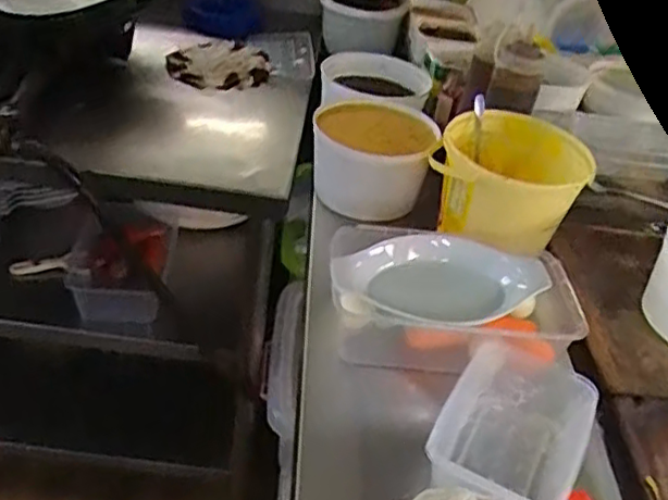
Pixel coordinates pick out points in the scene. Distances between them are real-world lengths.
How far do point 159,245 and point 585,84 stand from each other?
0.821m

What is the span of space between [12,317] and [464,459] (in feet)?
2.688

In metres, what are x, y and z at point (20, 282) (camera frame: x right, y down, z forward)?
(-0.570, 0.058, 1.290)

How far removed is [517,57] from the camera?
92.2 centimetres

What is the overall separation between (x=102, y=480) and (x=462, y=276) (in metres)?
0.931

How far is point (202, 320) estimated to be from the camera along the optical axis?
4.489ft

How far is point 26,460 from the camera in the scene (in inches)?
52.86

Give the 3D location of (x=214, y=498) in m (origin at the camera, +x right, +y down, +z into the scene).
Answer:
(-0.231, 0.482, 1.376)

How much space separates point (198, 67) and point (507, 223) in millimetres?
655

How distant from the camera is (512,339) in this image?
0.718 m

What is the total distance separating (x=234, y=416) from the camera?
1.303m

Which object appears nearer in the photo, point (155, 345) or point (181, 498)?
point (155, 345)

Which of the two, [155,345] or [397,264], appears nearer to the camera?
[397,264]

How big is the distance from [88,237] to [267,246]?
1.438 feet

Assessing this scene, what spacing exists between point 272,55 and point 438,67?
1.031 ft

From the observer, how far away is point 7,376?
1.242 metres

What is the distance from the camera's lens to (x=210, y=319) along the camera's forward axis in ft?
4.447

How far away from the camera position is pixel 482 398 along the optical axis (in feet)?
2.309

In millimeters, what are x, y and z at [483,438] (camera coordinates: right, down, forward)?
(142, 179, 674)

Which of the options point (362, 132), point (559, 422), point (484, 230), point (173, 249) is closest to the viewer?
point (559, 422)

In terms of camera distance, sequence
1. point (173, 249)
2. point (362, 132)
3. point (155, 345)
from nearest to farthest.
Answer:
1. point (362, 132)
2. point (155, 345)
3. point (173, 249)

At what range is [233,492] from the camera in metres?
1.374

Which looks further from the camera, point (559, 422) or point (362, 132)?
point (362, 132)
